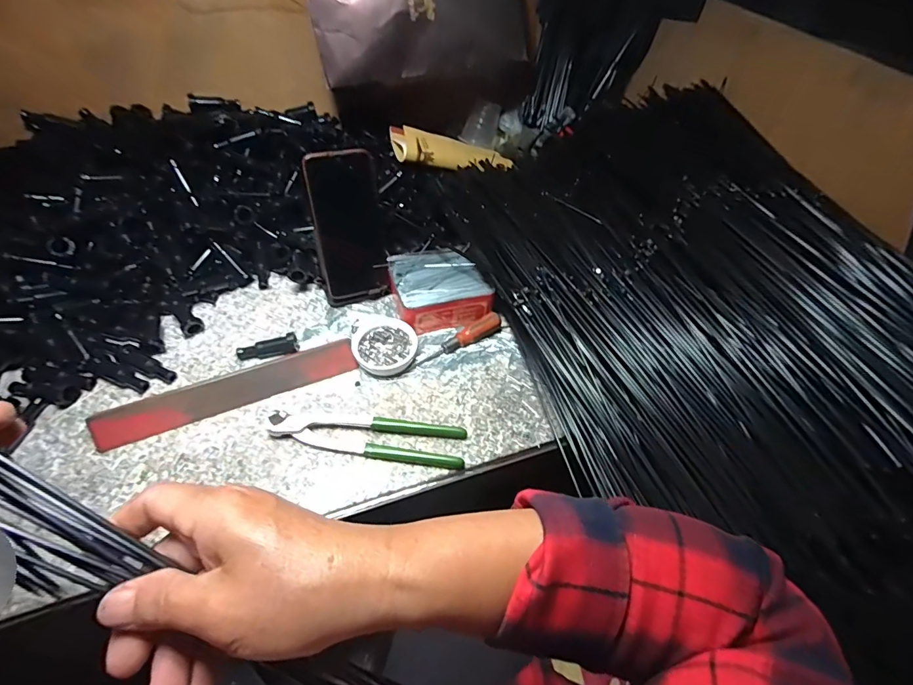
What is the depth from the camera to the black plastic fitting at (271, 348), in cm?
51.3
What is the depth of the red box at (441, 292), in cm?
57.0
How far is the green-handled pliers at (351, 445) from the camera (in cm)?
45.3
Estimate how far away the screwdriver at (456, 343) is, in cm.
53.2
